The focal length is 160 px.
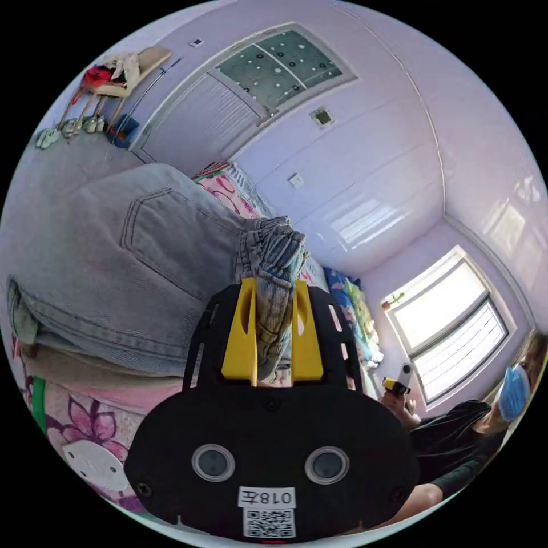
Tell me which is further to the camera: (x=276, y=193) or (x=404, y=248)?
(x=404, y=248)

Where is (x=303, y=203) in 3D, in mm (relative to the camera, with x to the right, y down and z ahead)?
(254, -692, 1377)

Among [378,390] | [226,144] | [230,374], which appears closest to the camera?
[230,374]

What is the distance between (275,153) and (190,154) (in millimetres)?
719

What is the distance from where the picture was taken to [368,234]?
5.353 feet

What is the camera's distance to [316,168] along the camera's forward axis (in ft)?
3.817

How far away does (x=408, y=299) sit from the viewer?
158.3 centimetres

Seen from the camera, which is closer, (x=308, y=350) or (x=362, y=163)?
(x=308, y=350)

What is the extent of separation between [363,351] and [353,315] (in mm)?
343

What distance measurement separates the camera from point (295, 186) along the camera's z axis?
1.270 m

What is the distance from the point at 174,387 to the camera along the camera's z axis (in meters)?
0.119

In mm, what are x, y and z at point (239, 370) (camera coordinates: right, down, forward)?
(-16, 40, 63)

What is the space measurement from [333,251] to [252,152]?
131.6cm

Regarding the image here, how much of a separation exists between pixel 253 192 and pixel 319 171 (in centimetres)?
63.4

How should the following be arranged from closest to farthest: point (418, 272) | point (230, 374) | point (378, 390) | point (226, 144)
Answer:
point (230, 374) < point (226, 144) < point (378, 390) < point (418, 272)

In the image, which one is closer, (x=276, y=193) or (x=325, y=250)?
(x=276, y=193)

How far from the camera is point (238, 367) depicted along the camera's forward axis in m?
0.064

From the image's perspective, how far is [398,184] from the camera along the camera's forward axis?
1.209 metres

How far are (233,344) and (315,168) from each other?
150.5 centimetres

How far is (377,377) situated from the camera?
4.297ft

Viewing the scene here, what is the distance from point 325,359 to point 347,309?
149.3 cm

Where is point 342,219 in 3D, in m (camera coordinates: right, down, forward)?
(0.689, -0.606, 1.504)

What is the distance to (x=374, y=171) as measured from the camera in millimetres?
1149
